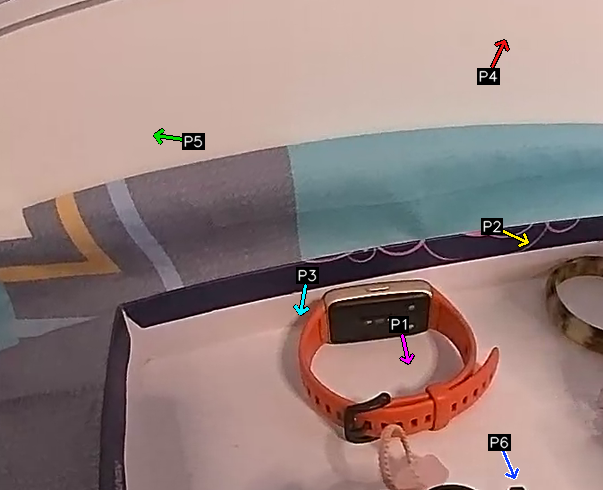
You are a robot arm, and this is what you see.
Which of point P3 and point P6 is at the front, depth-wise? Of point P3 and point P6, the camera is closer to point P6.
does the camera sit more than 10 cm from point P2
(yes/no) Yes
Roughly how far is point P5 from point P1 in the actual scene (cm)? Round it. From point P5 to point P1 it is 17 cm.
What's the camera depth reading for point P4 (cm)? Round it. In this image, the depth of point P4 is roughly 28 cm.
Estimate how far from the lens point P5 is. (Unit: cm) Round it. From where the picture was taken, point P5 is about 28 cm away.
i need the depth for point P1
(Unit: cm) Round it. In this image, the depth of point P1 is roughly 21 cm.
